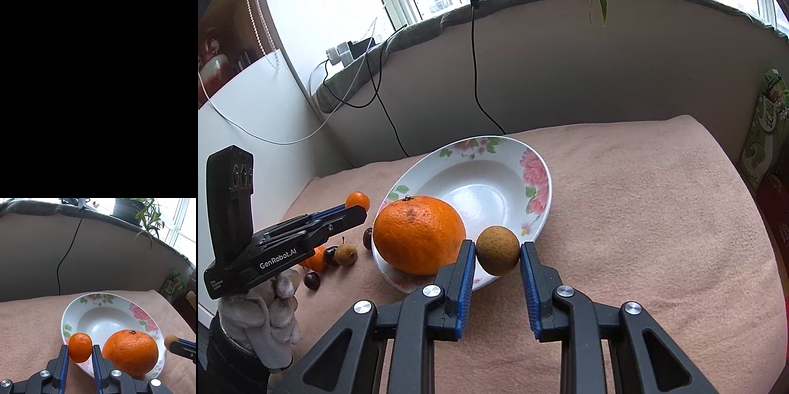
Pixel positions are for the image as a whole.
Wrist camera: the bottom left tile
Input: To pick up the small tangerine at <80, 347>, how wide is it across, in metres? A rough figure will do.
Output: 0.02 metres wide.
